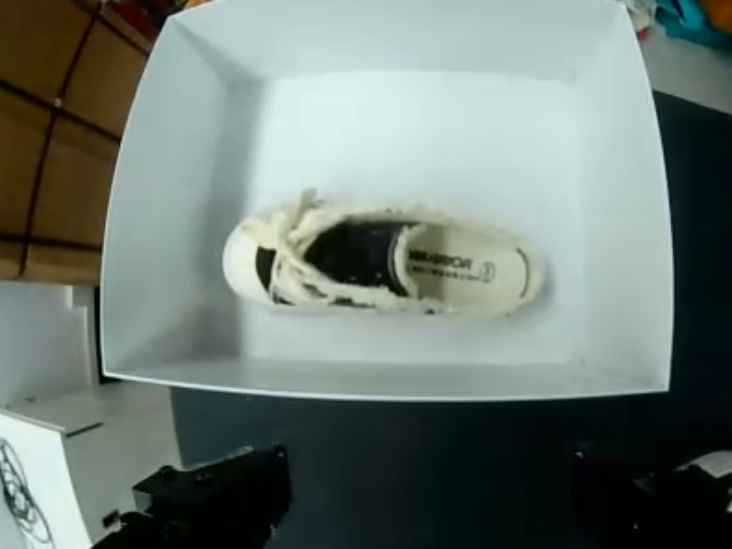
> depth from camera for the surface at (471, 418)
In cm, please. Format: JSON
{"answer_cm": 32.2}
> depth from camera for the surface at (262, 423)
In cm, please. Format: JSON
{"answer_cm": 35.0}
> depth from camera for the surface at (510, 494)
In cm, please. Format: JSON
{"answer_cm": 30.8}
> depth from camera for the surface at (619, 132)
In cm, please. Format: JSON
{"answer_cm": 24.1}
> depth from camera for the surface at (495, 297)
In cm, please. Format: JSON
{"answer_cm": 29.7}
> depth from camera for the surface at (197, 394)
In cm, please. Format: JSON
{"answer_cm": 36.4}
